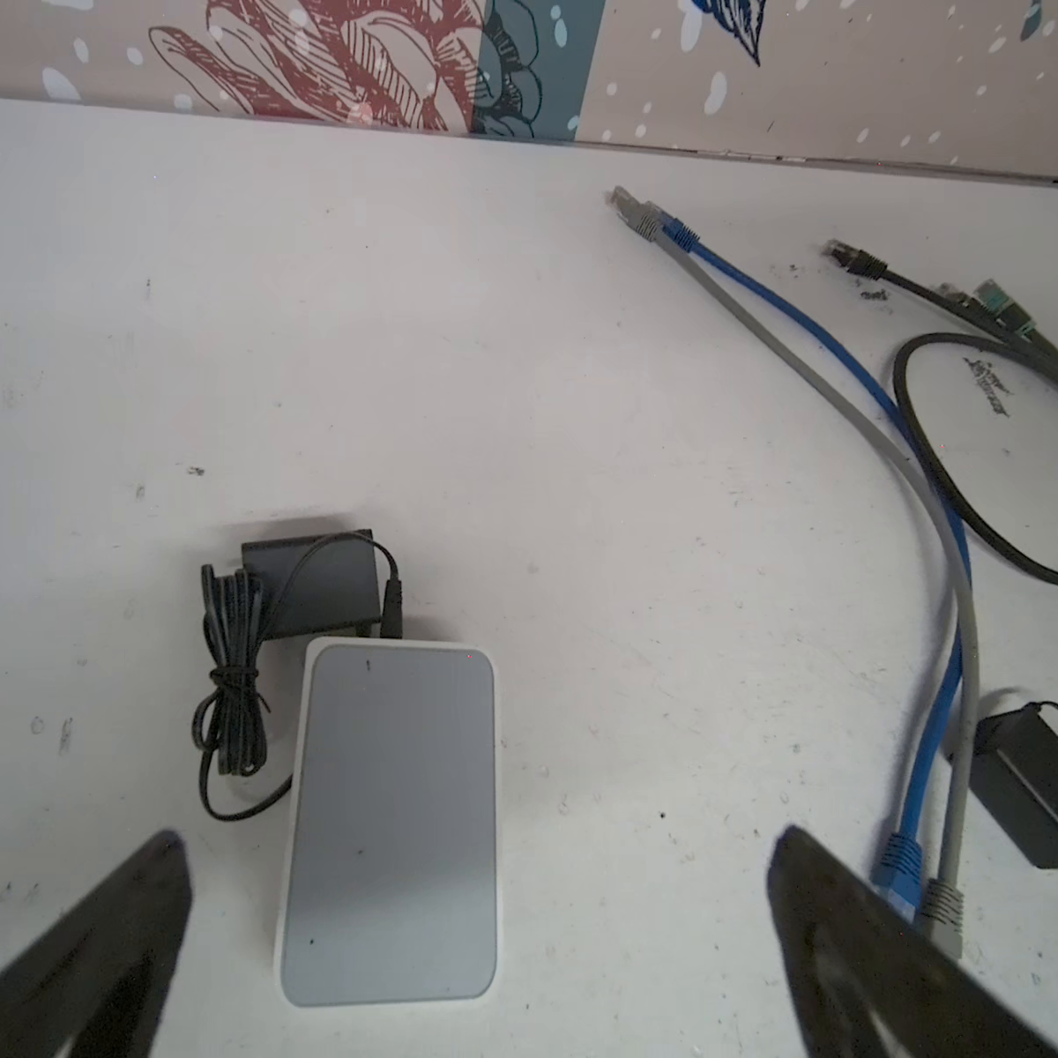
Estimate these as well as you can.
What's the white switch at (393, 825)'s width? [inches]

2.6 inches

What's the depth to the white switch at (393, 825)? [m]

0.195 meters

